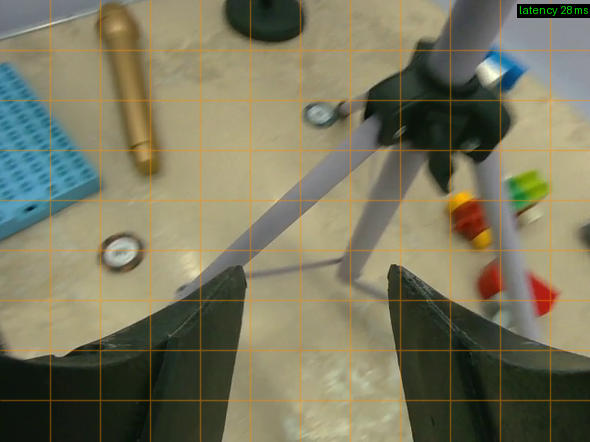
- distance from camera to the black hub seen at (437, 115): 157 mm
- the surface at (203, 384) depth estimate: 96 mm
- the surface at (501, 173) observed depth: 178 mm
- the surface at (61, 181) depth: 385 mm
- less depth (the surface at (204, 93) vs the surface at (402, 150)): the surface at (402, 150)
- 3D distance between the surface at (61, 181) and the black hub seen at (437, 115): 357 mm
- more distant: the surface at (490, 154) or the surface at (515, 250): the surface at (515, 250)
